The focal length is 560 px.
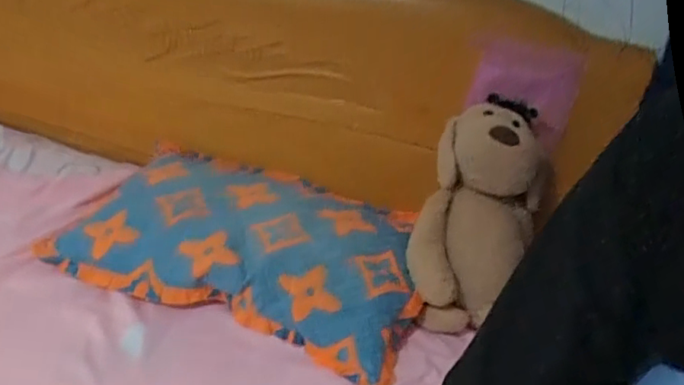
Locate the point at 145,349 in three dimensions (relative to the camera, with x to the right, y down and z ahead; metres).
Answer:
(-0.331, 0.265, 0.952)

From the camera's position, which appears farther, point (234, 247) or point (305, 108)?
point (305, 108)

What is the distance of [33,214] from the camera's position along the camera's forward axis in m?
1.23

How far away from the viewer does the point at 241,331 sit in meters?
1.02

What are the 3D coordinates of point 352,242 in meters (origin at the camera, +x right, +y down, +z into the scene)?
(0.020, 0.097, 1.092)

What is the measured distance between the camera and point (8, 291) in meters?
0.98

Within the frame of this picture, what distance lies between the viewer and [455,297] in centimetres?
107.7

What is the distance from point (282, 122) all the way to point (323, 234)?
37.1cm

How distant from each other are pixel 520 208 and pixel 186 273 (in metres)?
0.66

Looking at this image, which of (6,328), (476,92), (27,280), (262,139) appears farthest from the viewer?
(262,139)

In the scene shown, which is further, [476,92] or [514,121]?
[476,92]

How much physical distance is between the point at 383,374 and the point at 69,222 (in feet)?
2.46

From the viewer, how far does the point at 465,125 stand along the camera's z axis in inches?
42.34

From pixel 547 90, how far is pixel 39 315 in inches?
40.42

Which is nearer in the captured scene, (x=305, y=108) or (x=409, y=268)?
(x=409, y=268)

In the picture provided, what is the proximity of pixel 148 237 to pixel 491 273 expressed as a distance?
2.162ft

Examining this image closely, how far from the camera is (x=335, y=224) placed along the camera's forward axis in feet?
3.69

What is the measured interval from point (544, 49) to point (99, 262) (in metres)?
1.03

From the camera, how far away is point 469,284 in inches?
42.44

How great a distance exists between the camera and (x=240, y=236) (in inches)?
41.45

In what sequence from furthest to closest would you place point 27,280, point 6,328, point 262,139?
point 262,139
point 27,280
point 6,328

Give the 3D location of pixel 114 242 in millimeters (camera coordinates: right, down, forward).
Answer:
(-433, 95, 1075)

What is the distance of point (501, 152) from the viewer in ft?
3.33
